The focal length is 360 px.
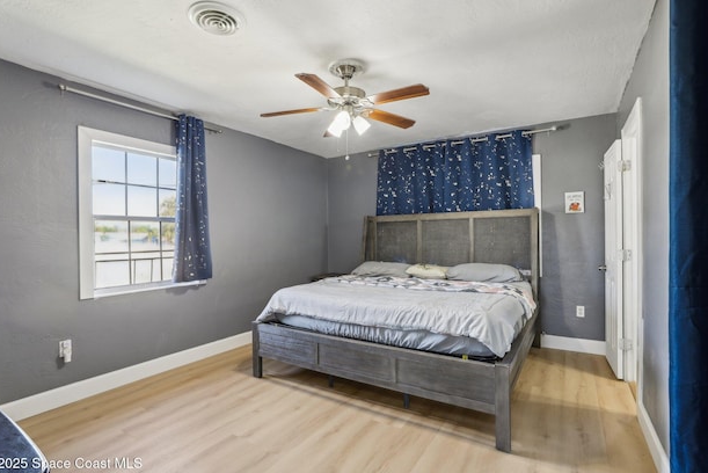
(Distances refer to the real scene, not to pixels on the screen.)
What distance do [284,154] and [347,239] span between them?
1.50 meters

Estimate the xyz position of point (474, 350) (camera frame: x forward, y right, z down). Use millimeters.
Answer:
(2297, 765, 724)

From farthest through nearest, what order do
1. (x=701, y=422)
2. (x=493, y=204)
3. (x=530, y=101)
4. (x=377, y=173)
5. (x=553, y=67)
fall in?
(x=377, y=173)
(x=493, y=204)
(x=530, y=101)
(x=553, y=67)
(x=701, y=422)

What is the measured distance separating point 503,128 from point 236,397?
150 inches

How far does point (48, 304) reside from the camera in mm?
2696

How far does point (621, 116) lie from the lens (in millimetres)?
3173

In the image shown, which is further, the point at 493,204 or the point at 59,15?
the point at 493,204

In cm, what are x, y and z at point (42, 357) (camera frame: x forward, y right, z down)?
(265, -227, 88)

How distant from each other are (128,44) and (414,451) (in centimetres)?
308

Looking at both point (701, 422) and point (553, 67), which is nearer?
point (701, 422)

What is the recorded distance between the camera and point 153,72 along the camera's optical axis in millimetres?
2734

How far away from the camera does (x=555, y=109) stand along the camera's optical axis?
354cm

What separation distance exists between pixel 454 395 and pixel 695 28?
2082 mm

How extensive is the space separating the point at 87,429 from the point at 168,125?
2596 millimetres

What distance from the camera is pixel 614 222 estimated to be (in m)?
3.04

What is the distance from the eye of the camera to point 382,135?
438 cm

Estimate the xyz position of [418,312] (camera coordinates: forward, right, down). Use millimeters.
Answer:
(2470, 443, 517)

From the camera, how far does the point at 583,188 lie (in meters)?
3.78

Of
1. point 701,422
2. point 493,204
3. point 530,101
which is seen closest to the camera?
point 701,422

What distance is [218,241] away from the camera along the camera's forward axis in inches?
155

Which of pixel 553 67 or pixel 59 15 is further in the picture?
pixel 553 67

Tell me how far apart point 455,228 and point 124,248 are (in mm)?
3518

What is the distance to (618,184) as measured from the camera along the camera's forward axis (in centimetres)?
289
